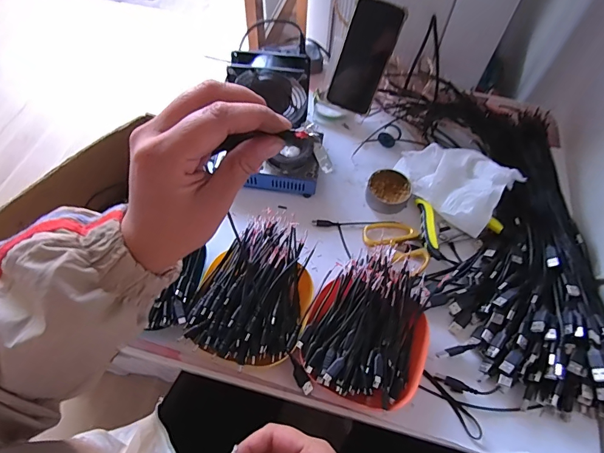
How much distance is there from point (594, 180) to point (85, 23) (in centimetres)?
184.1

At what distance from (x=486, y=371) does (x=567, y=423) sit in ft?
0.33

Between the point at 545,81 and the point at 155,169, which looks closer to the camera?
the point at 155,169

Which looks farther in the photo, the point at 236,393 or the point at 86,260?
the point at 236,393

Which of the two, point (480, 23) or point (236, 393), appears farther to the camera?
point (480, 23)

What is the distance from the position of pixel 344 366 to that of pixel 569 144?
0.52m

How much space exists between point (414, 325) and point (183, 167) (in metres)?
0.34

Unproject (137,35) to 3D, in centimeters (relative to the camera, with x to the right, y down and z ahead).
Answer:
(-66.2, -77.0, 160.3)

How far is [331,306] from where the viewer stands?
1.527ft

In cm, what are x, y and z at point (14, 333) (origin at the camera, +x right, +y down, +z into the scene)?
(-17.5, 6.5, 24.2)

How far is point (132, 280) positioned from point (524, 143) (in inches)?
24.37

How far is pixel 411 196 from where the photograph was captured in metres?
0.58

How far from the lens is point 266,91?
60.5 cm

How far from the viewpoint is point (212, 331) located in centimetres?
43.6

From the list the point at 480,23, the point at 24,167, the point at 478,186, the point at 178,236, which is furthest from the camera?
the point at 24,167

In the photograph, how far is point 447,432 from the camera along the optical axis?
0.43 m

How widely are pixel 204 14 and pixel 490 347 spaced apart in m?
1.70

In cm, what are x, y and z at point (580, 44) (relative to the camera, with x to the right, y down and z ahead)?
(48.3, -31.6, 68.9)

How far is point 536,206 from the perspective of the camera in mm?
559

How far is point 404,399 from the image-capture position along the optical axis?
428mm

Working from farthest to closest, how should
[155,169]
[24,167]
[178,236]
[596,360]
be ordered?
[24,167]
[596,360]
[178,236]
[155,169]

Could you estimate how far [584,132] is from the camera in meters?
0.61

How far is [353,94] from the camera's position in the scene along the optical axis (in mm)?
1016
